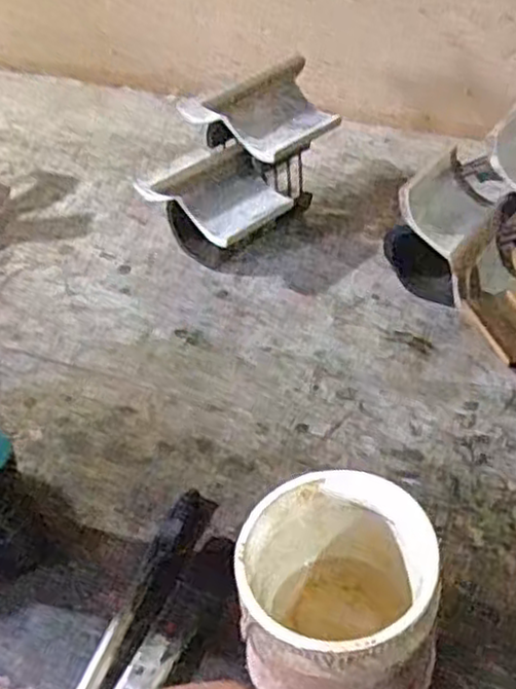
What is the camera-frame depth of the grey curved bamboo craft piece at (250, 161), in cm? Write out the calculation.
Opposite edges: (170, 229), (341, 117)
Actual span parallel to the image plane: about 18.4 cm
Span in the image = sqrt((341 - 170)^2 + (229 - 117)^2) = 204 px
Focal length: about 760 px
Depth = focal length * actual span / span in the image = 760 * 18.4 / 204 = 68.5 cm
